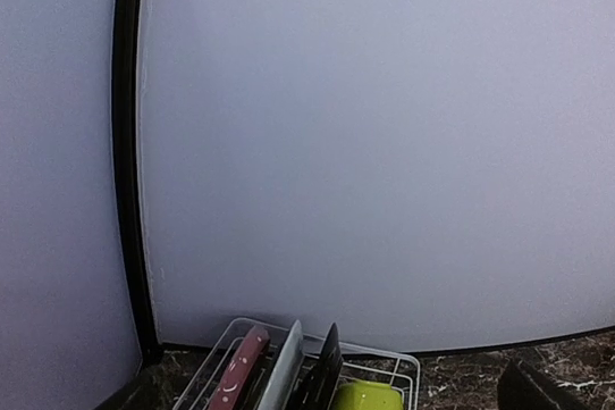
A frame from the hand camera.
> How far ahead of the fingertips, along the gripper's axis, is the lime-green bowl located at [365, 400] in cm? Digits only.
24.6
> Give the horizontal offset in the image from the fingertips to the lime-green bowl. Use cm.
right 4.8
> Tell me the up/down offset of the lime-green bowl relative to the end effector's line of sight in the wrist image. Use cm.
down 36.9
